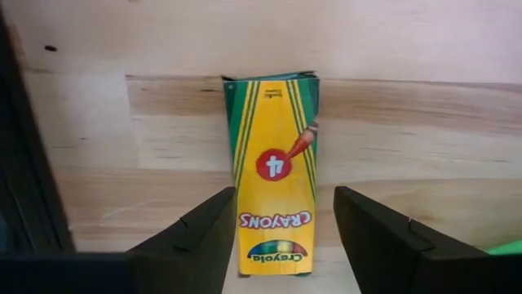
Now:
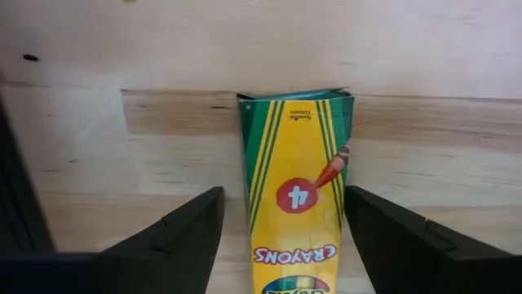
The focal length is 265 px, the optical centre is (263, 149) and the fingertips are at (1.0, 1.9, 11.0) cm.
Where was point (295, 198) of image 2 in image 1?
[272, 167]
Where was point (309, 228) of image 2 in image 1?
[286, 194]
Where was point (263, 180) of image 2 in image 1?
[244, 151]
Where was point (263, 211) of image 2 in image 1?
[246, 179]
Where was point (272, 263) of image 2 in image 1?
[255, 227]
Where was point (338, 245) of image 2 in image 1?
[312, 212]
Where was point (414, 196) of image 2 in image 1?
[380, 170]
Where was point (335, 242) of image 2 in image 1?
[310, 208]
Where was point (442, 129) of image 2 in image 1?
[401, 109]
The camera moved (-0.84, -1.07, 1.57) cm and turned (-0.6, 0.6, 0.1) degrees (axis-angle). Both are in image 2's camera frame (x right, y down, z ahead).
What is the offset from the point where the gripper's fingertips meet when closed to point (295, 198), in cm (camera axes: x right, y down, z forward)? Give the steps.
Same point in image 1: (272, 167)
Lens distortion: small
Without the rotation = (272, 167) rotated by (0.6, -0.6, -0.1) degrees = (269, 164)
Shift in y = 164 − 198 = -34 px
Pixels from centre = 164 − 149 = 15 px
Depth = (focal length × move down − pixels from centre × move ahead) ÷ shift = (265 × (-1.07) − 15 × 1.57) ÷ (-34) = (-283.55 − 23.55) ÷ (-34) = -307.1 ÷ (-34) = 9.0 cm
Right of the camera = (x − centre x) × depth ÷ focal length = (295 − 263) × 9.0 ÷ 265 = 1.1 cm
Down from the camera = (y − centre y) × depth ÷ focal length = (198 − 149) × 9.0 ÷ 265 = 1.7 cm
Offset = (right, down, depth) − fingertips = (1.1, 1.7, 9.0) − (1.0, 1.9, 11.0) = (0.1, -0.2, -2.0) cm
Would closing now pinch that exact spot? yes
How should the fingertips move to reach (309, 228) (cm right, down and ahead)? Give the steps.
Same point in image 1: (286, 194)
Lens distortion: small
Without the rotation = (286, 194) rotated by (0.6, -0.6, -0.1) degrees = (283, 191)
Shift in y = 191 − 228 = -37 px
Pixels from centre = 191 − 149 = 42 px
Depth = (focal length × move down − pixels from centre × move ahead) ÷ shift = (265 × (-1.07) − 42 × 1.57) ÷ (-37) = (-283.55 − 65.94) ÷ (-37) = -349.49 ÷ (-37) = 9.4 cm
Right of the camera = (x − centre x) × depth ÷ focal length = (309 − 263) × 9.4 ÷ 265 = 1.6 cm
Down from the camera = (y − centre y) × depth ÷ focal length = (228 − 149) × 9.4 ÷ 265 = 2.8 cm
Offset = (right, down, depth) − fingertips = (1.6, 2.8, 9.4) − (1.0, 1.9, 11.0) = (0.6, 0.9, -1.6) cm
Would closing now pinch that exact spot? yes
